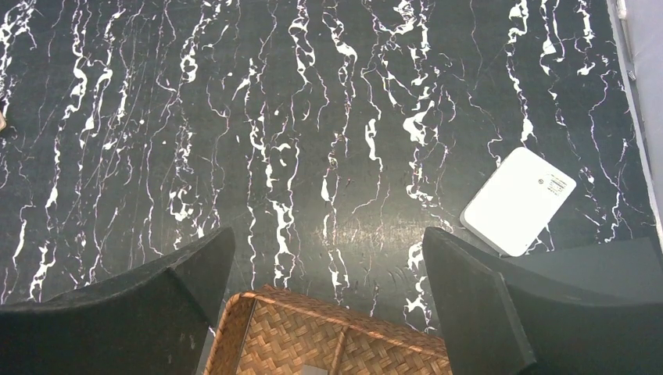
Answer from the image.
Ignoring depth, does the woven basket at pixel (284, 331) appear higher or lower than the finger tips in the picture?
Lower

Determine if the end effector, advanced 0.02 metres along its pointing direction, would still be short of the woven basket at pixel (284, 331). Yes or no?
Yes

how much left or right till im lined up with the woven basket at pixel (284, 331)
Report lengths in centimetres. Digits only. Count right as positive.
-4.4

